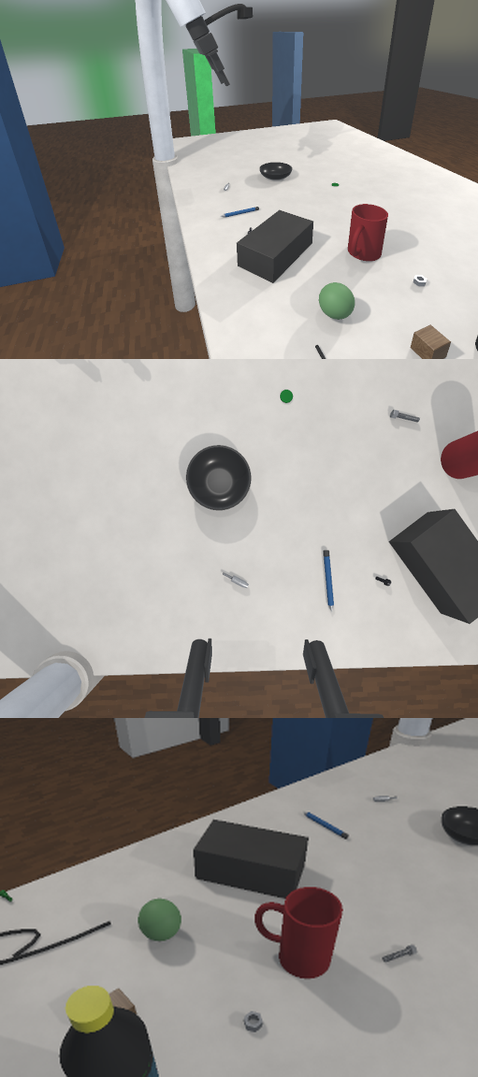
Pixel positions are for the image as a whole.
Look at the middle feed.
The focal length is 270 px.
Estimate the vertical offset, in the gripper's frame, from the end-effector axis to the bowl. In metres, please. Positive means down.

-0.024

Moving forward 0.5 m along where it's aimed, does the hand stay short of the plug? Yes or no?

no

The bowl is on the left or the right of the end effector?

left

